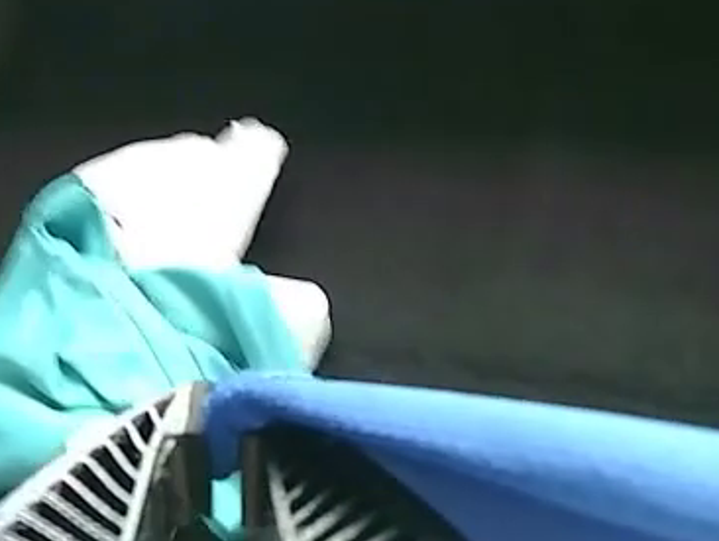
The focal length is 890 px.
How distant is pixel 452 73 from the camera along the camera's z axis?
61.4cm

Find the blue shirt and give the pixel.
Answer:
(600, 484)

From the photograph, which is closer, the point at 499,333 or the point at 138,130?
the point at 499,333

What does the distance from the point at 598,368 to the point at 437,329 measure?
85mm

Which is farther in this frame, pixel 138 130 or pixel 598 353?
pixel 138 130

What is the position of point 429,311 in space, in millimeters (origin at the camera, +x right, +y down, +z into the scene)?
(38, 23, 498)

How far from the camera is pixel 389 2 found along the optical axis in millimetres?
682

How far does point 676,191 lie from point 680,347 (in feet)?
0.331

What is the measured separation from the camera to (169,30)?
731 millimetres

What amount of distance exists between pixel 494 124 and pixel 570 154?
0.180 feet

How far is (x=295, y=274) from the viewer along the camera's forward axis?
21.17 inches

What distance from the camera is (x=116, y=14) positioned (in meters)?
0.763

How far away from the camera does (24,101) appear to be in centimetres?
71.9

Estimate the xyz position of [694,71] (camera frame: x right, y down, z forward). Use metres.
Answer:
(0.202, -0.120, 0.566)

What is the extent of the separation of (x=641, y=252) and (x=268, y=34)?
1.139 feet

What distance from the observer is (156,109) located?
0.672 m

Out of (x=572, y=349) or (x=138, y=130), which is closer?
(x=572, y=349)

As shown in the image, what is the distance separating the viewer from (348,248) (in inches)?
21.26
